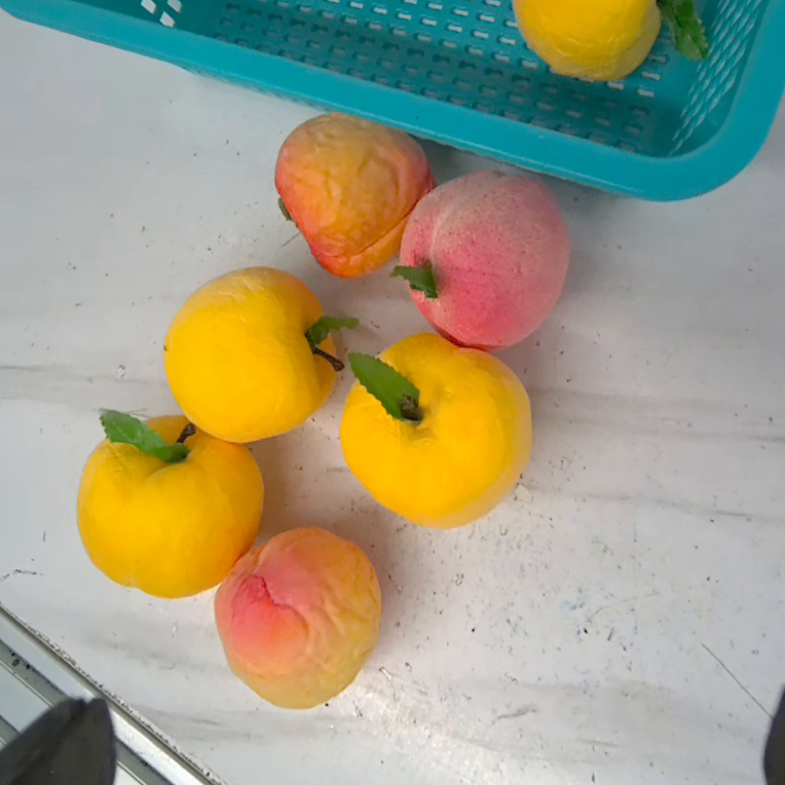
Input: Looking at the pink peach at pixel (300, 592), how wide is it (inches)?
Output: I'd say 2.6 inches.
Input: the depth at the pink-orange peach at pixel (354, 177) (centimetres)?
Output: 30.5 centimetres, roughly.
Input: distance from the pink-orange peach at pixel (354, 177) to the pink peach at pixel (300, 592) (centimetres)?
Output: roughly 16.4 centimetres
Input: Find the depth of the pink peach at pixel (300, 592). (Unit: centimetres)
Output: Close to 27.3 centimetres.
